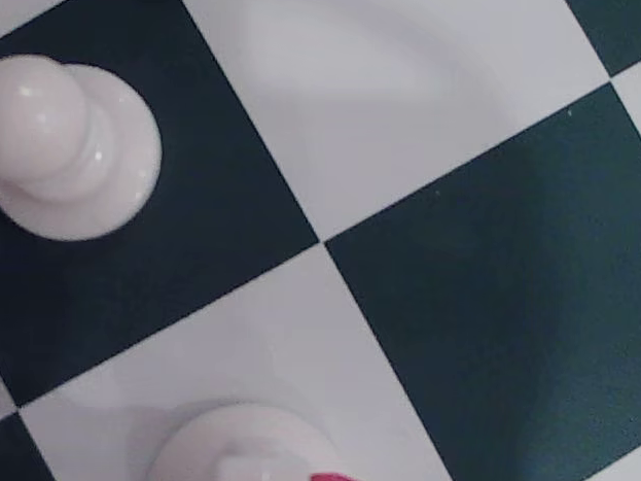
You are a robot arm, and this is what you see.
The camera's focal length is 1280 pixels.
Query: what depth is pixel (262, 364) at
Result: 12.9cm
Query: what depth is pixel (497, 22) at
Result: 13.1cm
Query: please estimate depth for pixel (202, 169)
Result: 13.0cm
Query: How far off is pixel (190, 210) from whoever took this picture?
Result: 13.0cm
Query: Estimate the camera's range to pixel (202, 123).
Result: 13.0cm
